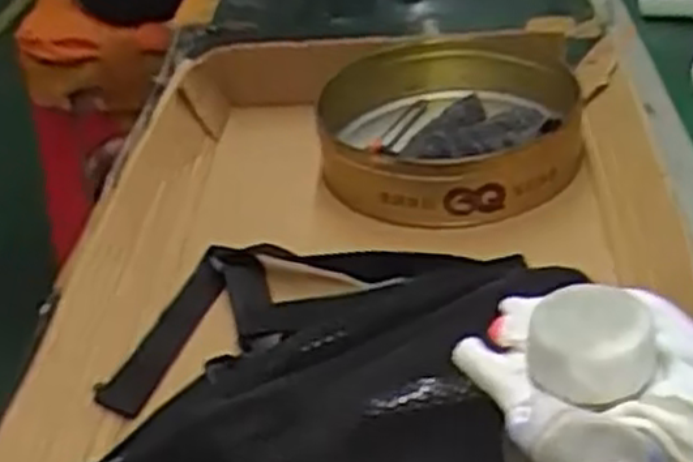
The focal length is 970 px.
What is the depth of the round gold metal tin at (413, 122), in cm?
70.9
